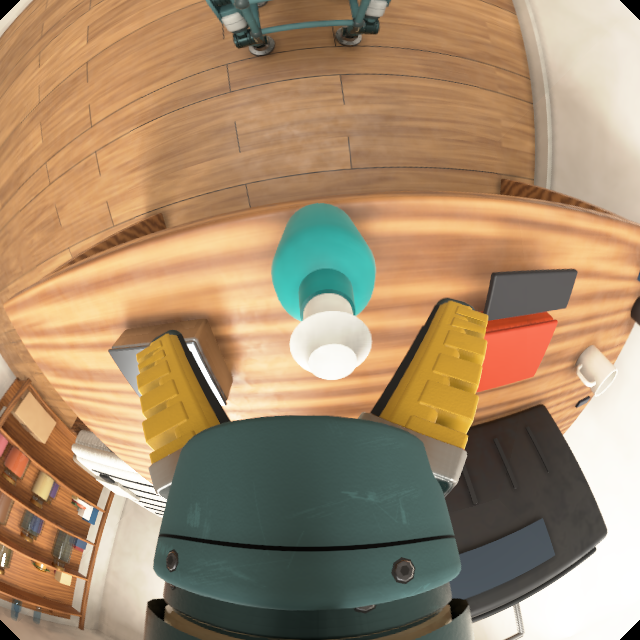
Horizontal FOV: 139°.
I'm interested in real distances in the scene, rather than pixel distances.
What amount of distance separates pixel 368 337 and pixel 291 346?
3.7 cm

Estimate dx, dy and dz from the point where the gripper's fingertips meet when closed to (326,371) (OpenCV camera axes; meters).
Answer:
(0.009, 0.014, 0.003)

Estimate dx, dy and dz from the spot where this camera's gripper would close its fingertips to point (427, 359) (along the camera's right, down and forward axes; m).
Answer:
(0.039, 0.002, -0.042)

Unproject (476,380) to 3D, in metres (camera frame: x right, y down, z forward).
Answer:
(0.044, 0.017, 0.065)

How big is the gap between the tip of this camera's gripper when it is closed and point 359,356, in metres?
0.03

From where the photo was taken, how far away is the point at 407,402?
6.4 cm

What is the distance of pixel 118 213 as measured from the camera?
35.27 inches

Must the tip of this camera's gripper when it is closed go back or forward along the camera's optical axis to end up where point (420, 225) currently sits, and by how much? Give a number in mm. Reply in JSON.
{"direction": "forward", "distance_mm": 155}

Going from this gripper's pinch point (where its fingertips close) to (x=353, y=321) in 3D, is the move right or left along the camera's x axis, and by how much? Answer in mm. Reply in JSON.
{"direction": "right", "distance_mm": 21}

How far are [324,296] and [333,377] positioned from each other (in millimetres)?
44

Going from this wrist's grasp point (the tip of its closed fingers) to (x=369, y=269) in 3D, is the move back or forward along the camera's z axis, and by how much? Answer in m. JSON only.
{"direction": "forward", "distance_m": 0.057}

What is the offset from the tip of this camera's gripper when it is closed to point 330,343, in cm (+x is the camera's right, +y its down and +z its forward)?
(1.0, 0.0, -0.6)

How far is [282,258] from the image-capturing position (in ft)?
0.56

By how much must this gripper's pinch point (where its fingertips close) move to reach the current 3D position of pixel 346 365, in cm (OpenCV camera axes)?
(1.8, 1.1, 0.1)

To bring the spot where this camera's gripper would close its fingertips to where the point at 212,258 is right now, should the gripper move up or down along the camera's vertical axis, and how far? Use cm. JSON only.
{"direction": "up", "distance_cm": 8.2}

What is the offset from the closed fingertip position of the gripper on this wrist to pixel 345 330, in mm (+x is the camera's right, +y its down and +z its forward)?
(17, -5, -1)

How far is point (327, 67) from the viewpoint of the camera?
0.65 m

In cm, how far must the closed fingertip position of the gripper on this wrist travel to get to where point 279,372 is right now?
28.7

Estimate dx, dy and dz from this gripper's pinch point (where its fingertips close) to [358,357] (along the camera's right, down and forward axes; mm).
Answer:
(24, 8, 4)

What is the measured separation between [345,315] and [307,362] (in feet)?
0.09
